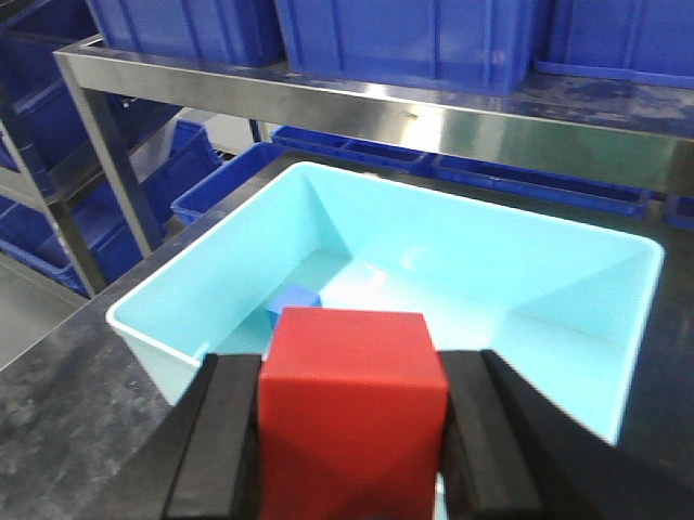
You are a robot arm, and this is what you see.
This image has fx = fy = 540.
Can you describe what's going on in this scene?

A dark gripper is at the bottom of the view with a red block between its fingers, in front of a pale bluish-white open bin with a small blue block inside. The bin sits on a dark speckled surface. Behind it are metal shelving and many blue plastic containers.

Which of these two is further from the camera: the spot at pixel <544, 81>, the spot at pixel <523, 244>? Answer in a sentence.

The spot at pixel <544, 81> is the farther one.

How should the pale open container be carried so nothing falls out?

Keep it level with the open side facing up, supporting it from opposite sides.

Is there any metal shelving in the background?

Yes, there is.

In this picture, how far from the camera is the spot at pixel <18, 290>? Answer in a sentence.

It's about 1.662 m away.

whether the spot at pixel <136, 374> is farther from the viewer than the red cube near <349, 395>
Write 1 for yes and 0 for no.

1

